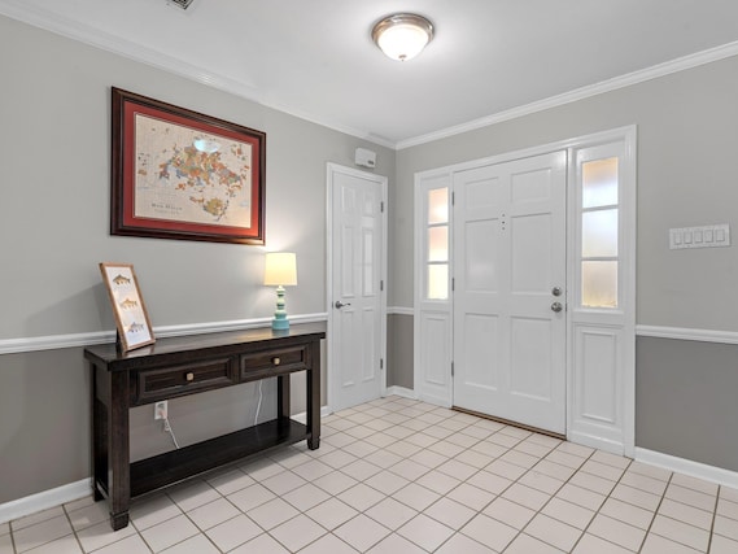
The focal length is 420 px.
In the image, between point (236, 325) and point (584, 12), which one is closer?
point (584, 12)

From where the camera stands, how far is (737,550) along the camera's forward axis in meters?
1.86

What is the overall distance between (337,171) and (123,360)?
2277 mm

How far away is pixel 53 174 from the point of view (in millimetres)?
2134

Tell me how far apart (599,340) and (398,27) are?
2.38 meters

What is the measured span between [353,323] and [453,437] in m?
1.27

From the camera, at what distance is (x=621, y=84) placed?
9.24ft

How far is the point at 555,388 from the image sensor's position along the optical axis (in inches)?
124

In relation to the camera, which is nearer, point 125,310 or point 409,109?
point 125,310

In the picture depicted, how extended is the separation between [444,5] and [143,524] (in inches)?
114

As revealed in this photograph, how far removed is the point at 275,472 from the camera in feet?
8.36

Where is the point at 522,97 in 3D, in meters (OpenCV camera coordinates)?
(1.13, -1.33, 3.13)

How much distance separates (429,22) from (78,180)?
2.03m

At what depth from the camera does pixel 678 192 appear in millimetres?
2617

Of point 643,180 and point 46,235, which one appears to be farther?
point 643,180

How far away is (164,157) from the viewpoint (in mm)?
2519

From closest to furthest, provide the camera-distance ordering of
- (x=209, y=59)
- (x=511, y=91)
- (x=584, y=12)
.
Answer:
1. (x=584, y=12)
2. (x=209, y=59)
3. (x=511, y=91)

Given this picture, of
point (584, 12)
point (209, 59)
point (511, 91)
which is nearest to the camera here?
point (584, 12)

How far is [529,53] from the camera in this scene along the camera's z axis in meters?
2.50

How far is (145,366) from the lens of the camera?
80.4 inches

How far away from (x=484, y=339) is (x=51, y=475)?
9.88ft

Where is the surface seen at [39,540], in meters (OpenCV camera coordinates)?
(-1.48, 1.18, 1.86)

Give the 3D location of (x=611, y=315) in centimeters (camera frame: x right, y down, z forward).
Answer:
(164, 26, 288)
